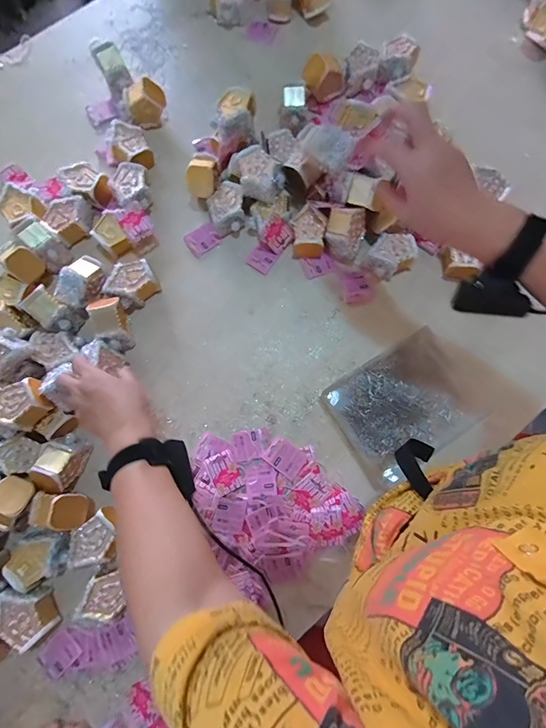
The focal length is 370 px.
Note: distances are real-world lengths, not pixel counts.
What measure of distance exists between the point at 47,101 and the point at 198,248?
0.47 metres

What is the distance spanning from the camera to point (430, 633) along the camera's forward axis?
20.8 cm

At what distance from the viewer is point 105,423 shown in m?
0.43

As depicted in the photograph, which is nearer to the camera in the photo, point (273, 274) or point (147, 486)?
point (147, 486)

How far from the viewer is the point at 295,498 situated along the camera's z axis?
567mm

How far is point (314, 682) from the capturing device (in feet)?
0.68

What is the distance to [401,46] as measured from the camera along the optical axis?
0.69 m

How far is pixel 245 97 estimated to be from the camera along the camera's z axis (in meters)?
0.61

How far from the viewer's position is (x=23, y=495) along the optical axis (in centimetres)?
50.6

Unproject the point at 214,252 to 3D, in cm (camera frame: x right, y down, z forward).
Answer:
(-10.4, -20.0, 65.5)

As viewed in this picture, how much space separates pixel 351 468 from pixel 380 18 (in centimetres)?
93.0

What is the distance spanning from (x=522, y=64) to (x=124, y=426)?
3.328ft

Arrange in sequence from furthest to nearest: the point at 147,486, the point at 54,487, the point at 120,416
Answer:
the point at 54,487 → the point at 120,416 → the point at 147,486

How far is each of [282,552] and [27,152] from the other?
88.5 centimetres

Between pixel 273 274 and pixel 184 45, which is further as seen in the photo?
pixel 184 45

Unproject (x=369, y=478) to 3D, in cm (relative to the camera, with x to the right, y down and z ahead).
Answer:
(15.1, 17.9, 57.7)

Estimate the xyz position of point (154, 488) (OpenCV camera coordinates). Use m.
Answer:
(-0.110, 0.116, 0.342)

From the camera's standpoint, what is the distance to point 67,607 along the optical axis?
1.820 ft

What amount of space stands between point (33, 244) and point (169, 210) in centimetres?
23.1

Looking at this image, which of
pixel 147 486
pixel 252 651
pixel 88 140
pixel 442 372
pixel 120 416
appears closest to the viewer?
pixel 252 651

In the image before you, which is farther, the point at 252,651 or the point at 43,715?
the point at 43,715

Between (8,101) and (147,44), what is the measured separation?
0.993 feet

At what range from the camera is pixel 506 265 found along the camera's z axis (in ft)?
1.19
